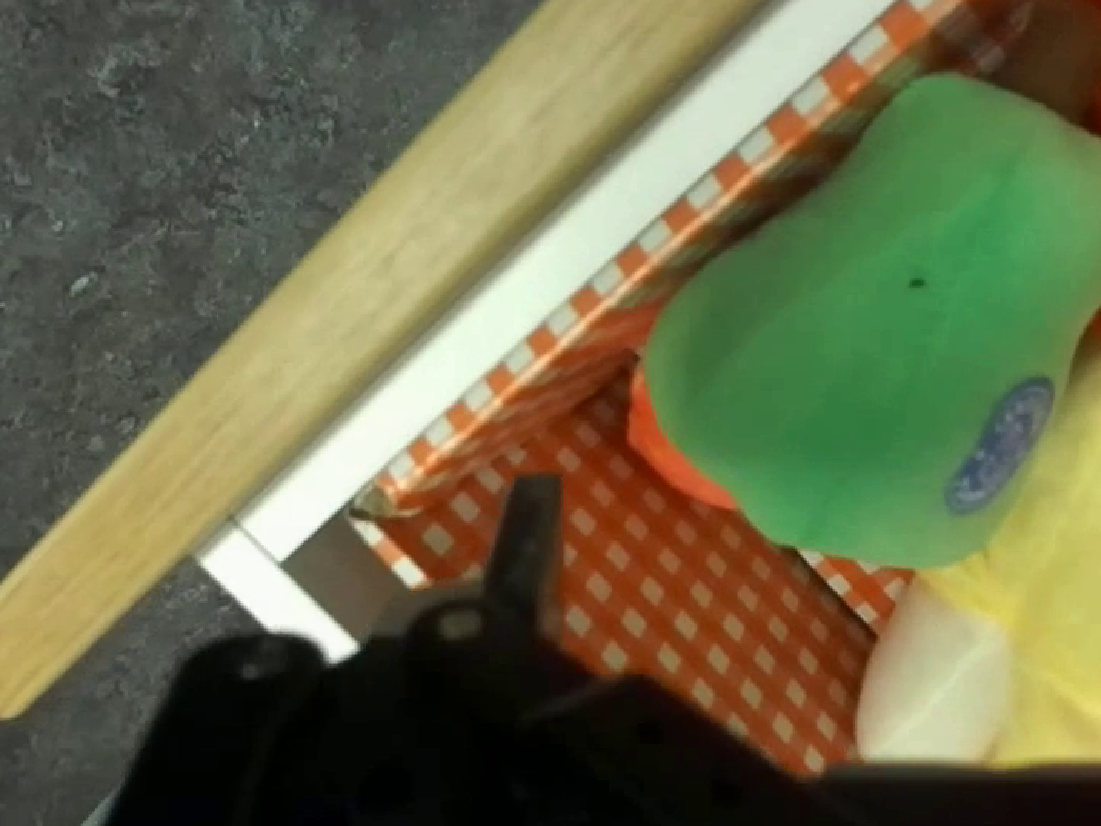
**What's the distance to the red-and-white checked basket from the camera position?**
25.9 cm

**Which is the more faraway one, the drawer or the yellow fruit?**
The yellow fruit

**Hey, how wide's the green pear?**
5.5 cm

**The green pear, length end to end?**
7.8 cm

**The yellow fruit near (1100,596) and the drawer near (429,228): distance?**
15.3 cm

